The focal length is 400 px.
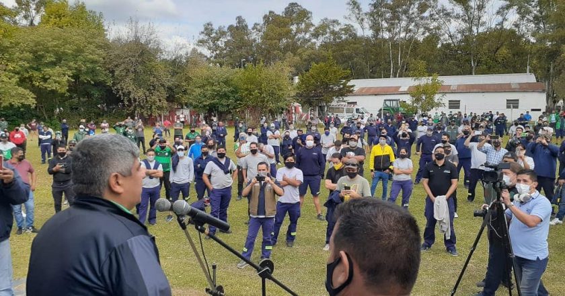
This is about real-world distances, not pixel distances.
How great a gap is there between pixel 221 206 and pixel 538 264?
19.1ft

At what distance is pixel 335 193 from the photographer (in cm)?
704

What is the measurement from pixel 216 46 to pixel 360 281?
7498cm

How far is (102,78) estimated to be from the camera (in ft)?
129

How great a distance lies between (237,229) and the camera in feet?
28.8

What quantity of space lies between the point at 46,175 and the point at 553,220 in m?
16.2

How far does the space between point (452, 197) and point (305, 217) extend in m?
3.55

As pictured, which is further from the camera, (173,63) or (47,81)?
(173,63)

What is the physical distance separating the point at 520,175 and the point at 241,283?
163 inches

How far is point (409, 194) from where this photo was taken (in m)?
9.30

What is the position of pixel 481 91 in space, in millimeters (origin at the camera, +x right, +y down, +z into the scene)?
(21915, -6193, 44094)

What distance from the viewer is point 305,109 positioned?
46188 millimetres

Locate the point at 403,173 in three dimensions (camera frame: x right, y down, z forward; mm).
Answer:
(2793, 599, 9250)

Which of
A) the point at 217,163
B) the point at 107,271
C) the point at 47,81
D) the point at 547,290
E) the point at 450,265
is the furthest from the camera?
the point at 47,81

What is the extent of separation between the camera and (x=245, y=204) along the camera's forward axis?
11023mm

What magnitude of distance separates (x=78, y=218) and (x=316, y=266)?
5634 millimetres

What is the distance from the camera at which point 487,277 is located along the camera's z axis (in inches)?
205

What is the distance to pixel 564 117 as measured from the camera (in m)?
23.1

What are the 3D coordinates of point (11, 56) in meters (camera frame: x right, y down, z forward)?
(-22.93, -7.76, 33.78)

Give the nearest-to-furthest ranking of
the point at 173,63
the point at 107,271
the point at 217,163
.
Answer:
the point at 107,271, the point at 217,163, the point at 173,63

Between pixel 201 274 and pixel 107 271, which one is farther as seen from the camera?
pixel 201 274

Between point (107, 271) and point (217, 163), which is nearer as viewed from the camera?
point (107, 271)

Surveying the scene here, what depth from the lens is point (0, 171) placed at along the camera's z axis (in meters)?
3.80
